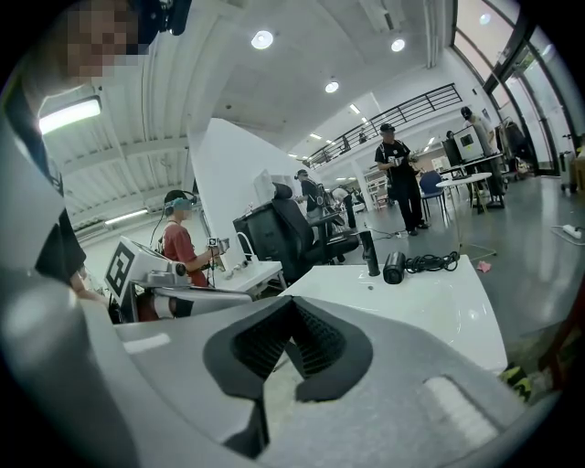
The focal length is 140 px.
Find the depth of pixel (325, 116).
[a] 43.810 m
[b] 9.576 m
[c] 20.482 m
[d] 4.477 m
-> d
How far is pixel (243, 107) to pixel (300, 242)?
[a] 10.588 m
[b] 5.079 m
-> b
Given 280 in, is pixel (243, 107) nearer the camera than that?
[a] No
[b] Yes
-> b
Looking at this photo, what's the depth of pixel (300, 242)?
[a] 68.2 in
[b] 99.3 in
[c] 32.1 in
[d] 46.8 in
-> d
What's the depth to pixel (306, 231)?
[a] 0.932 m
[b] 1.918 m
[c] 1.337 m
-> c
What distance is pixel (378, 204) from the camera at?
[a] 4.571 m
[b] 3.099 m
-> a
